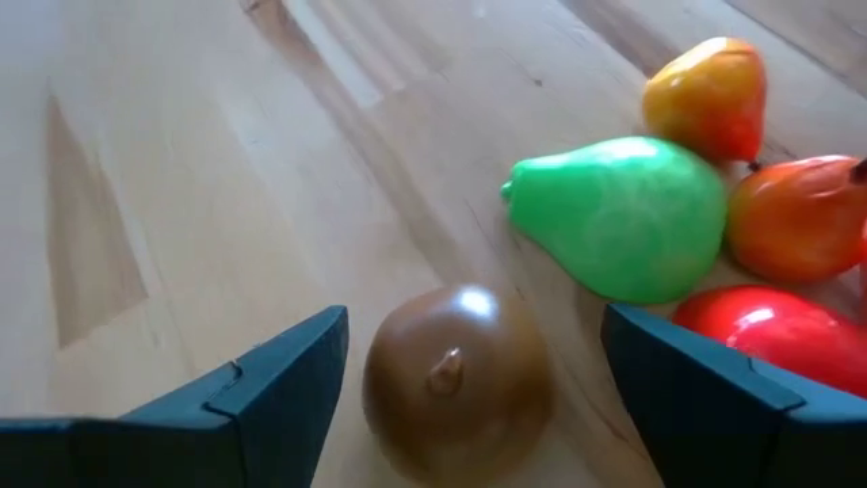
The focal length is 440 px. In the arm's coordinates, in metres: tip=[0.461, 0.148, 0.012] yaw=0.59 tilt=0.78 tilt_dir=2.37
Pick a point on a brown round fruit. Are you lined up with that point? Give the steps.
Brown round fruit: at (454, 378)
Going straight down, the gripper lands at: (485, 318)
Offset right in the image ~ -0.005 m
Offset up in the image ~ -0.016 m
Image right, in the arm's axes = (cos(yaw), sin(yaw)) = (cos(0.59), sin(0.59)) = (0.831, 0.556)
Image up, in the arm's axes = (-sin(yaw), cos(yaw)) = (-0.556, 0.831)
Move = offset right * image right + offset up * image up = -0.005 * (0.831, 0.556) + (-0.016) * (-0.556, 0.831) = (0.005, -0.016) m
New position = tip + move = (0.461, 0.148) + (0.005, -0.016) = (0.466, 0.132) m
Distance to move = sqrt(0.005**2 + (-0.016)**2) = 0.017 m
Lined up (within 0.02 m)? 0.017 < 0.02, so yes
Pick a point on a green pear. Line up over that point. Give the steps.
Green pear: at (623, 217)
Going straight down, the gripper lands at: (485, 318)
Offset right in the image ~ 0.036 m
Offset up in the image ~ 0.024 m
Image right, in the arm's axes = (cos(yaw), sin(yaw)) = (cos(0.59), sin(0.59)) = (0.831, 0.556)
Image up, in the arm's axes = (-sin(yaw), cos(yaw)) = (-0.556, 0.831)
Move = offset right * image right + offset up * image up = 0.036 * (0.831, 0.556) + 0.024 * (-0.556, 0.831) = (0.017, 0.040) m
New position = tip + move = (0.461, 0.148) + (0.017, 0.040) = (0.478, 0.188) m
Distance to move = sqrt(0.017**2 + 0.040**2) = 0.043 m
Lined up to begin with (within 0.02 m)? 0.043 >= 0.02, so no
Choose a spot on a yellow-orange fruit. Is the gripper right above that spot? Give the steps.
Yellow-orange fruit: at (706, 98)
Going straight down, the gripper lands at: (485, 318)
Offset right in the image ~ 0.063 m
Offset up in the image ~ 0.056 m
Image right, in the arm's axes = (cos(yaw), sin(yaw)) = (cos(0.59), sin(0.59)) = (0.831, 0.556)
Image up, in the arm's axes = (-sin(yaw), cos(yaw)) = (-0.556, 0.831)
Move = offset right * image right + offset up * image up = 0.063 * (0.831, 0.556) + 0.056 * (-0.556, 0.831) = (0.021, 0.082) m
New position = tip + move = (0.461, 0.148) + (0.021, 0.082) = (0.482, 0.230) m
Distance to move = sqrt(0.021**2 + 0.082**2) = 0.085 m
Lined up (within 0.02 m)? 0.085 >= 0.02, so no
